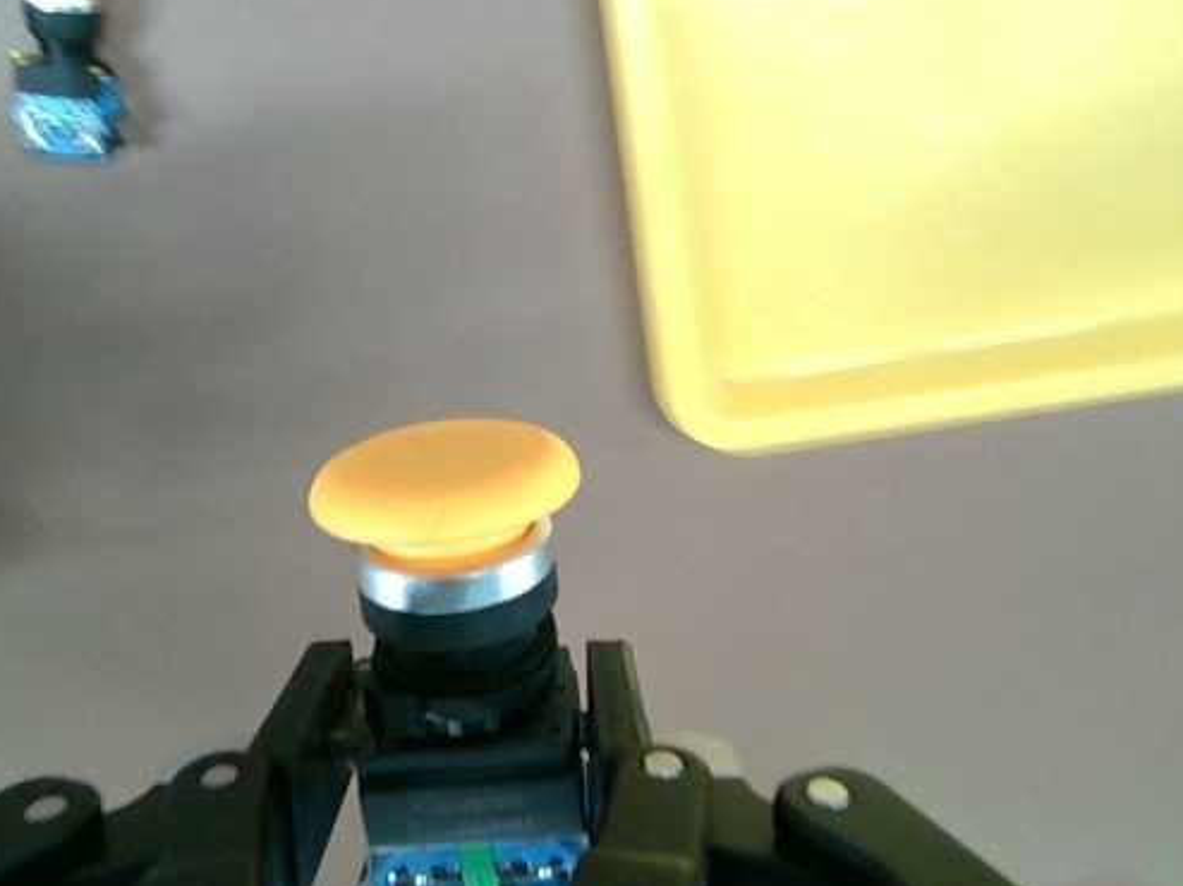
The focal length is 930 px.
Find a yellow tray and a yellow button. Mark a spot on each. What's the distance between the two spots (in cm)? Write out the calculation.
Yellow tray: pixel (949, 27), depth ≈ 38.4 cm
Yellow button: pixel (439, 494), depth ≈ 13.1 cm
Gap in the image plane ≈ 24.4 cm
Depth gap = 38.4 - 13.1 = 25.3 cm
Straight-line distance = √(gap in the image plane² + depth gap²) = √(24.4² + 25.3²) = 35.1 cm
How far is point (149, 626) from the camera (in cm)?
49.7
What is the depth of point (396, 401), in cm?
44.8
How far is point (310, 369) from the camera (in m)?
0.443
